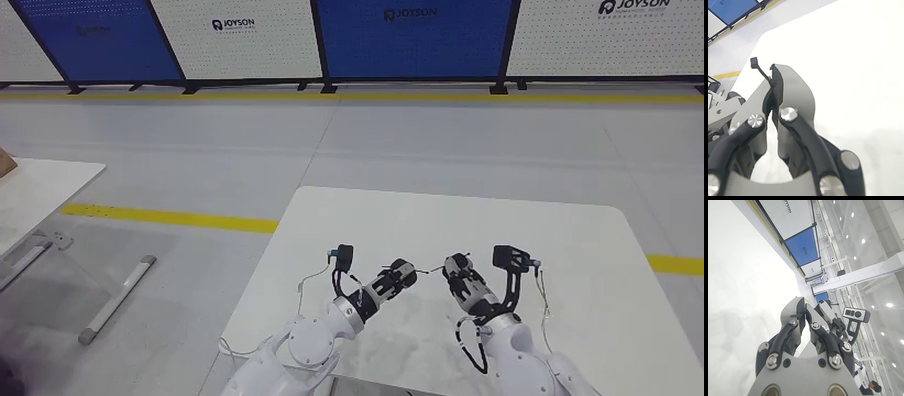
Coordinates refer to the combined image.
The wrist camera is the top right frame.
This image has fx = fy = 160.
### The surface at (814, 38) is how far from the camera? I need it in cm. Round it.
43 cm or so.

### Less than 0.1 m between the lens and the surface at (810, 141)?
yep

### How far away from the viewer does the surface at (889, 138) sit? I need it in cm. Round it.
It's 24 cm away.

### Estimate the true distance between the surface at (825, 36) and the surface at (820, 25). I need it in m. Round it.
They're about 0.06 m apart.

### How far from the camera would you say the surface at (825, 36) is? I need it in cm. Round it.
That's 41 cm.

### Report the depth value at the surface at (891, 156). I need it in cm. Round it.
I'd say 23 cm.

